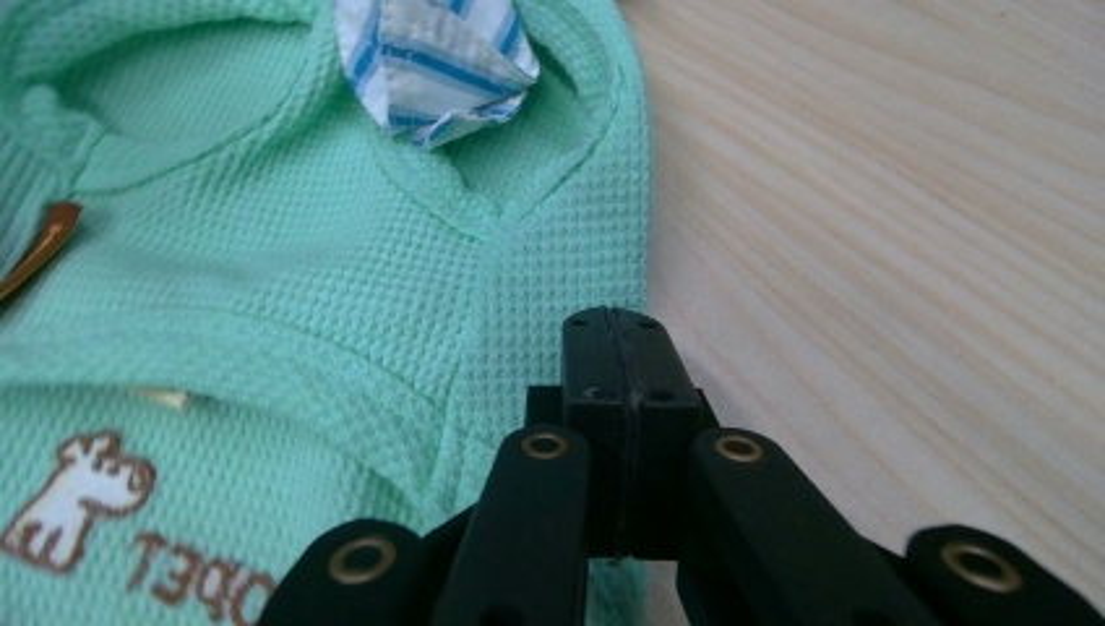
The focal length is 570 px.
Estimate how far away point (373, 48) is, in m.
0.114
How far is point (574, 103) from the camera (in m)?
0.129
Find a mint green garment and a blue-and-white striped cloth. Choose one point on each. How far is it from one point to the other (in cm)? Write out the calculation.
Mint green garment: pixel (319, 275), depth ~ 10.0 cm
Blue-and-white striped cloth: pixel (439, 61), depth ~ 11.6 cm
Offset in the image plane ~ 4.9 cm
Depth offset = 11.6 - 10.0 = 1.6 cm
Distance = sqrt(offset in the image plane**2 + depth offset**2) = sqrt(4.9**2 + 1.6**2) = 5.2 cm
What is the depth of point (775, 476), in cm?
6.3
